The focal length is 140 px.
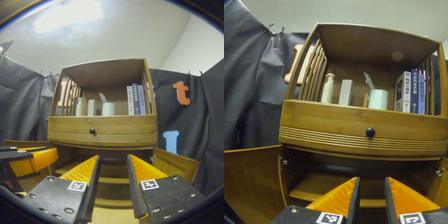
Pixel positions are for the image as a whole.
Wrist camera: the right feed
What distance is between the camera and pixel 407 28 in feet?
5.162

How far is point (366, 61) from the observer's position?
2.390 feet

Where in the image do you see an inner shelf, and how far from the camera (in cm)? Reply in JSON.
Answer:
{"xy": [314, 188], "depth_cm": 47.6}

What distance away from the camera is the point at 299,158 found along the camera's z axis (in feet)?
1.806

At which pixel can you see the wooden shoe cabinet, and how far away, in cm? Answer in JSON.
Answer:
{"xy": [363, 130], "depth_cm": 35.3}

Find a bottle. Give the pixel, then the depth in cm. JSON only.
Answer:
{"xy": [327, 88], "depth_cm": 62.6}

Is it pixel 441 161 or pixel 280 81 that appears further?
pixel 280 81

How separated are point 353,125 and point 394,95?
44.6 cm

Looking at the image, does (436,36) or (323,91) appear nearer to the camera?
(323,91)

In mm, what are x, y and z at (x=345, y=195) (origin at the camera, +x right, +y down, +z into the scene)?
(3, 76, 93)

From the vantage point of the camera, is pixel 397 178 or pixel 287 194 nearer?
pixel 287 194

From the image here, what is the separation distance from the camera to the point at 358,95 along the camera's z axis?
0.725m

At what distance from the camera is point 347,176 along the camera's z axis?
63.8 centimetres

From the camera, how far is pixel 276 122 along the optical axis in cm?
75.2

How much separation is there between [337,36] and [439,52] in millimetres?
473

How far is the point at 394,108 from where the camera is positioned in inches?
26.51

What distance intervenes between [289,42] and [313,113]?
2.575 feet

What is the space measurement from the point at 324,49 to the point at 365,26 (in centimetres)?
29.6

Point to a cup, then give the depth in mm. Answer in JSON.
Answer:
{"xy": [378, 99], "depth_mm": 498}

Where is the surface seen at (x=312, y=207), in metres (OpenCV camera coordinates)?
(-0.023, 0.074, 0.075)

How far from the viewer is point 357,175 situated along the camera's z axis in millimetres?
655
